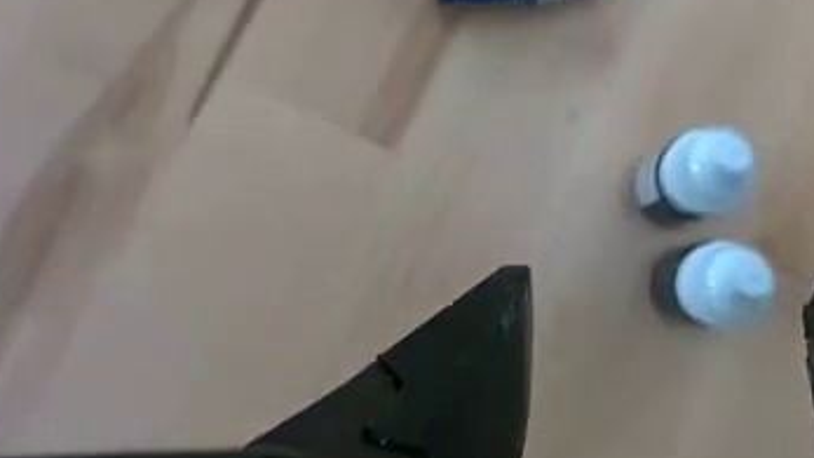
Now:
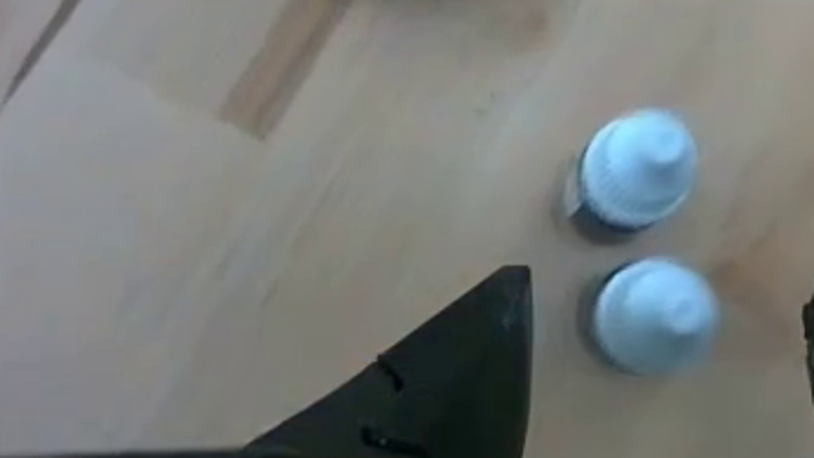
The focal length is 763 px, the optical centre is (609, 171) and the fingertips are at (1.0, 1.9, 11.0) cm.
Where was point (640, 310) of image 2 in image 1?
[720, 280]
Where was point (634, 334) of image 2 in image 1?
[717, 299]
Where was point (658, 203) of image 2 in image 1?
[726, 199]
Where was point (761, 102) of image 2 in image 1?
[792, 104]
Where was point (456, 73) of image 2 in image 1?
[545, 91]
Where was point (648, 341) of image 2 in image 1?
[728, 304]
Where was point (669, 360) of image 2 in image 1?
[743, 319]
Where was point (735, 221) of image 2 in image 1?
[774, 203]
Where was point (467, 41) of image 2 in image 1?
[553, 63]
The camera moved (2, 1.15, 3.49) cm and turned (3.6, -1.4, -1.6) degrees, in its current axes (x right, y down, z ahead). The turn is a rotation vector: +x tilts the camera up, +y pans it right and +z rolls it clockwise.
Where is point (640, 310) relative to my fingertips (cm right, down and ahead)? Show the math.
Same point in image 1: (720, 280)
Lens distortion: small
Without the rotation = (720, 280) rotated by (-3.6, 1.4, 1.6) degrees = (737, 333)
Disparity in x = 737 − 640 = 97 px
Pixels from centre = 737 − 609 = 128 px
Depth = (focal length × move right − pixels from centre × move ahead) / disparity = (763 × 2 − 128 × 3.49) / 97 = (1526 − 446.72) / 97 = 1079.28 / 97 = 11.1 cm
Right of the camera = (x − centre x) × depth / focal length = (640 − 609) × 11.1 / 763 = 0.5 cm
Down from the camera = (y − centre y) × depth / focal length = (310 − 171) × 11.1 / 763 = 2.0 cm
Offset = (right, down, depth) − fingertips = (0.5, 2.0, 11.1) − (1.0, 1.9, 11.0) = (-0.5, 0.1, 0.1) cm
Is that point where the fingertips would close? yes
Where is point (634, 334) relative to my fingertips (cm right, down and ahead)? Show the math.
Same point in image 1: (717, 299)
Lens distortion: small
Without the rotation = (717, 299) rotated by (-3.6, 1.4, 1.6) degrees = (733, 353)
Disparity in x = 733 − 634 = 99 px
Pixels from centre = 733 − 609 = 124 px
Depth = (focal length × move right − pixels from centre × move ahead) / disparity = (763 × 2 − 124 × 3.49) / 99 = (1526 − 432.76) / 99 = 1093.24 / 99 = 11.0 cm
Right of the camera = (x − centre x) × depth / focal length = (634 − 609) × 11.0 / 763 = 0.4 cm
Down from the camera = (y − centre y) × depth / focal length = (334 − 171) × 11.0 / 763 = 2.3 cm
Offset = (right, down, depth) − fingertips = (0.4, 2.3, 11.0) − (1.0, 1.9, 11.0) = (-0.6, 0.4, 0.0) cm
Is that point where the fingertips would close? yes
